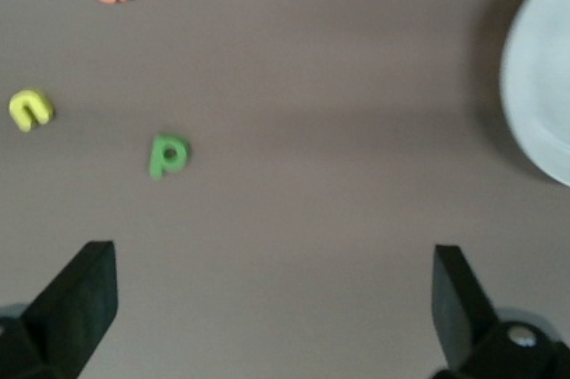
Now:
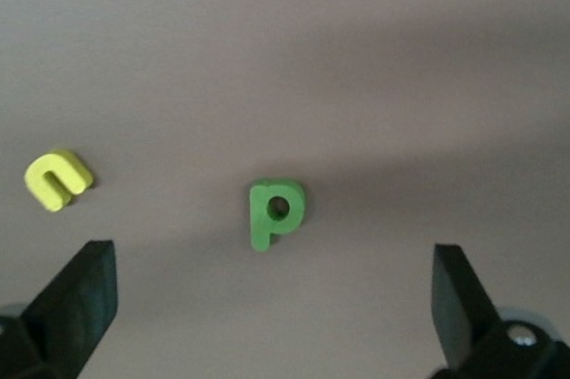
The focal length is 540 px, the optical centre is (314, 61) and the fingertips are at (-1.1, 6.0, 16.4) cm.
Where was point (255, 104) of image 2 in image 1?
[167, 89]
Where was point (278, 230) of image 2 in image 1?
[168, 169]
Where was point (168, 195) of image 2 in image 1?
[101, 133]
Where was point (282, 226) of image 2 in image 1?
[171, 167]
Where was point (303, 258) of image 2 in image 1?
[181, 188]
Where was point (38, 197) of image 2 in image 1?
[15, 120]
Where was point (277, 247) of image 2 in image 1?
[166, 179]
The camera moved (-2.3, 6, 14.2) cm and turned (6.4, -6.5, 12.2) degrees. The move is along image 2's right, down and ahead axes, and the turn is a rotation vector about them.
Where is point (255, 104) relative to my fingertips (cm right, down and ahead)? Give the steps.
Same point in image 1: (167, 89)
Lens distortion: small
With the camera's turn undone = (167, 89) rotated by (-6.4, 6.5, -12.2) degrees = (244, 172)
Disparity in y = 172 - 104 = 68 px
Pixels from centre = 172 - 61 = 111 px
Depth = (focal length * move down - pixels from centre * move ahead) / disparity = (540 * 6 - 111 * 14.2) / 68 = (3240 - 1576.2) / 68 = 1663.8 / 68 = 24.5 cm
Right of the camera = (x - centre x) * depth / focal length = (255 - 314) * 24.5 / 540 = -2.7 cm
Down from the camera = (y - centre y) * depth / focal length = (104 - 61) * 24.5 / 540 = 2.0 cm
From the fingertips = (right, down, depth) - fingertips = (-2.7, 2.0, 24.5) - (-1.1, 6.0, 16.4) = (-1.6, -4.0, 8.1) cm
Between the fingers? no
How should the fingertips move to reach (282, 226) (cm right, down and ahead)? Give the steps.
Same point in image 1: (171, 167)
Lens distortion: small
With the camera's turn undone = (171, 167) rotated by (-6.4, 6.5, -12.2) degrees = (263, 250)
Disparity in y = 250 - 226 = 24 px
Pixels from centre = 250 - 61 = 189 px
Depth = (focal length * move down - pixels from centre * move ahead) / disparity = (540 * 6 - 189 * 14.2) / 24 = (3240 - 2683.8) / 24 = 556.2 / 24 = 23.2 cm
Right of the camera = (x - centre x) * depth / focal length = (282 - 314) * 23.2 / 540 = -1.4 cm
Down from the camera = (y - centre y) * depth / focal length = (226 - 61) * 23.2 / 540 = 7.1 cm
From the fingertips = (right, down, depth) - fingertips = (-1.4, 7.1, 23.2) - (-1.1, 6.0, 16.4) = (-0.3, 1.1, 6.8) cm
Between the fingers? no
